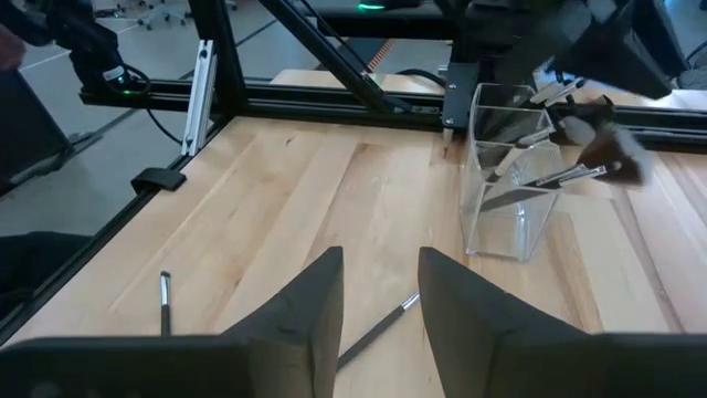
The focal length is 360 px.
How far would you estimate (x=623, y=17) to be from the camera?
223 millimetres

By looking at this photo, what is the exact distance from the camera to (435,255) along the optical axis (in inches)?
3.80

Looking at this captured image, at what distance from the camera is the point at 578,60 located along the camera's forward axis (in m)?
0.252

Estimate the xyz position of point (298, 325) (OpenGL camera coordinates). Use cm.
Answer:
(-0.9, -2.1, -6.1)

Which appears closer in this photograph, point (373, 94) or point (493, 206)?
point (493, 206)

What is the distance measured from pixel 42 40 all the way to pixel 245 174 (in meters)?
0.359

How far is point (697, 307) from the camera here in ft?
0.849

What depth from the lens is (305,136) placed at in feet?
1.537

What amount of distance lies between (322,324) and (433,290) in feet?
0.123

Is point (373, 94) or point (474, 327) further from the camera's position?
point (373, 94)

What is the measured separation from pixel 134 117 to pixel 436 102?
2.393 m

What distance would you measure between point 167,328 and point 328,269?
0.236 metres

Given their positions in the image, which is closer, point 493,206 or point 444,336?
point 444,336

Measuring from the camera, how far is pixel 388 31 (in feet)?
2.346

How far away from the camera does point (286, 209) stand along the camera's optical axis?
1.190 feet

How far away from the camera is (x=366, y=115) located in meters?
0.474

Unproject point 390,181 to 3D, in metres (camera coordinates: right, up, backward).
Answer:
(0.043, 0.021, -0.387)
